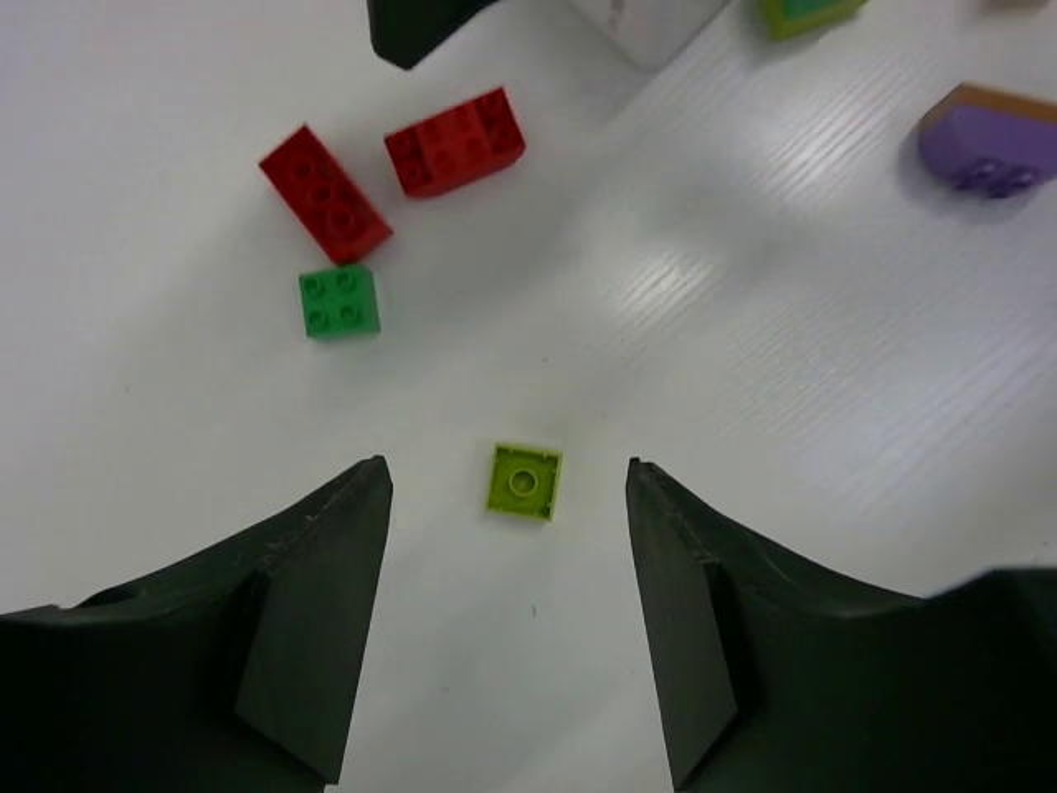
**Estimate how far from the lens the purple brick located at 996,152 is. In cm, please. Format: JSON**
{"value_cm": 27.5}

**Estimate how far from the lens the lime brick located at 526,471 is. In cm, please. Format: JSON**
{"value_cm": 30.2}

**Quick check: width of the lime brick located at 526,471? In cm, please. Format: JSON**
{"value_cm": 3.1}

